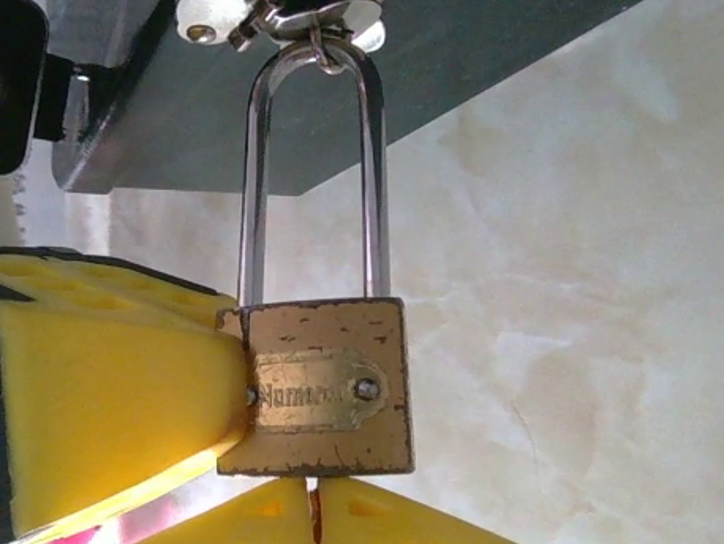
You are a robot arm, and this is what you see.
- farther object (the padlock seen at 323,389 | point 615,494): point 615,494
